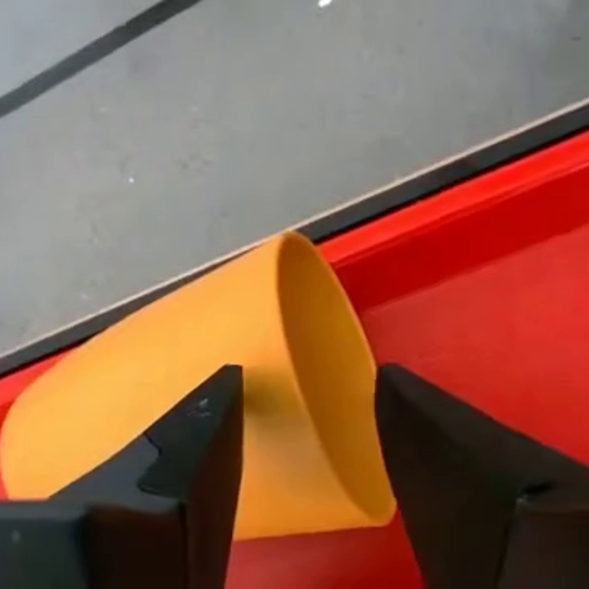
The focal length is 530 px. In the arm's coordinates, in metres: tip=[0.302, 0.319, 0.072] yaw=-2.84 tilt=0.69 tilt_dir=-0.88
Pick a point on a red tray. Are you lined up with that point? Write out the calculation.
Red tray: at (584, 278)
Where the gripper would land if lowered vertically: (310, 392)
Error right in the picture ≈ 0.070 m
Error up in the picture ≈ 0.038 m
Picture right, in the arm's axes = (cos(yaw), sin(yaw)) = (cos(-2.84), sin(-2.84)) = (-0.955, -0.297)
Picture up, in the arm's axes = (-sin(yaw), cos(yaw)) = (0.297, -0.955)
Move = error right × picture right + error up × picture up = 0.070 × (-0.955, -0.297) + 0.038 × (0.297, -0.955) = (-0.056, -0.057) m
Target = tip + move = (0.302, 0.319) + (-0.056, -0.057) = (0.246, 0.262) m
Distance to move = √((-0.056)² + (-0.057)²) = 0.080 m
Lined up (within 0.02 m)? 0.080 ≥ 0.02, so no
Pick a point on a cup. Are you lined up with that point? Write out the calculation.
Cup: at (282, 429)
Where the gripper would land if lowered vertically: (310, 392)
Error right in the picture ≈ -0.006 m
Error up in the picture ≈ -0.007 m
Picture right, in the arm's axes = (cos(yaw), sin(yaw)) = (cos(-2.84), sin(-2.84)) = (-0.955, -0.297)
Picture up, in the arm's axes = (-sin(yaw), cos(yaw)) = (0.297, -0.955)
Move = error right × picture right + error up × picture up = -0.006 × (-0.955, -0.297) + (-0.007) × (0.297, -0.955) = (0.004, 0.008) m
Target = tip + move = (0.302, 0.319) + (0.004, 0.008) = (0.306, 0.327) m
Distance to move = √(0.004² + 0.008²) = 0.009 m
Lined up (within 0.02 m)? 0.009 < 0.02, so yes
